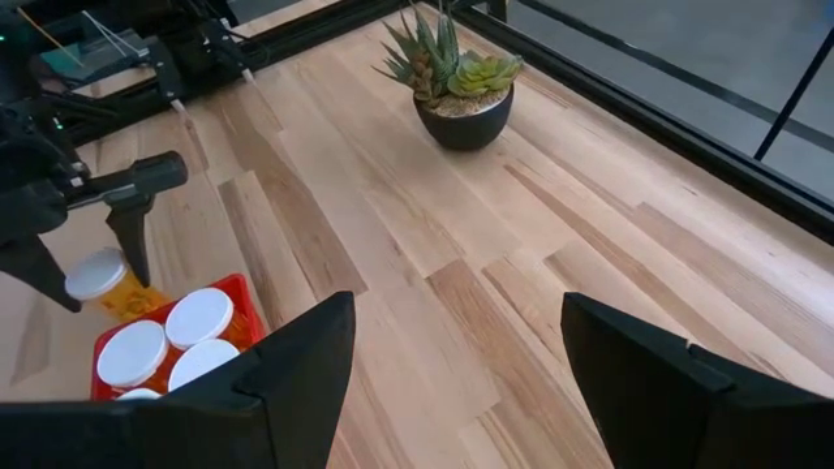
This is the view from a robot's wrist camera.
Relative to the hand, does the pill bottle at (102, 282) fall on the left or right?
=> left
fingers -> the white cap at (213, 352): lateral, vertical, depth?
=> 148 millimeters left, 112 millimeters down and 132 millimeters forward
What's the along-axis gap between the gripper tips and the pill bottle at (102, 282)?
=> 199 millimeters
